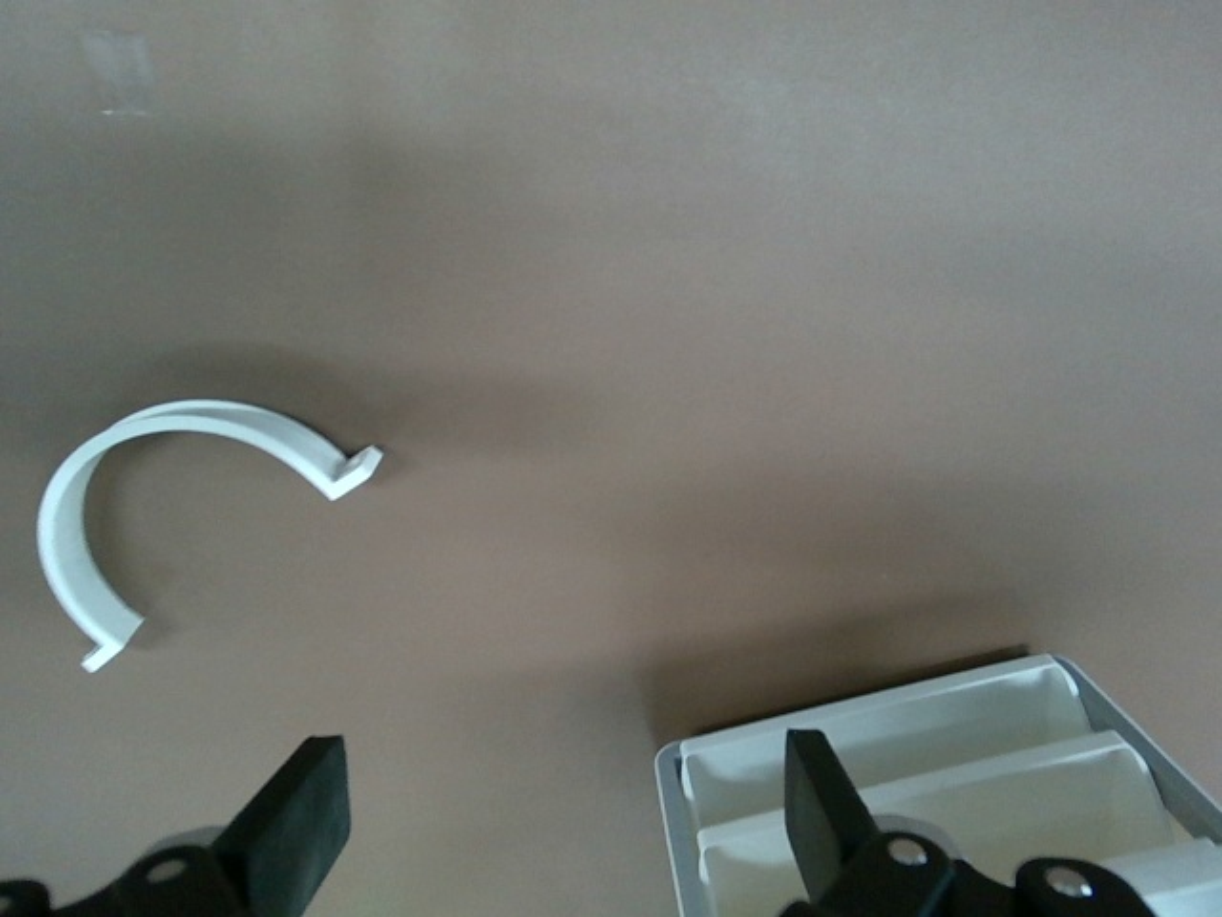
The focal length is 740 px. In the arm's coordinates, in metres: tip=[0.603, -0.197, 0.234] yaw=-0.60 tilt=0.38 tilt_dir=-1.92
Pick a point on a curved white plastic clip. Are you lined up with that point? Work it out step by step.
Curved white plastic clip: at (111, 444)
Going straight down, the gripper lands at: (549, 385)
Error right in the image ≈ -0.211 m
Error up in the image ≈ -0.012 m
Image right, in the arm's axes = (cos(yaw), sin(yaw)) = (cos(-0.60), sin(-0.60)) = (0.825, -0.565)
Image up, in the arm's axes = (-sin(yaw), cos(yaw)) = (0.565, 0.825)
Move = error right × image right + error up × image up = -0.211 × (0.825, -0.565) + (-0.012) × (0.565, 0.825) = (-0.181, 0.109) m
Goal = tip + move = (0.603, -0.197) + (-0.181, 0.109) = (0.422, -0.088) m
Distance to move = √((-0.181)² + 0.109²) = 0.211 m
Lined up (within 0.02 m)? 0.211 ≥ 0.02, so no
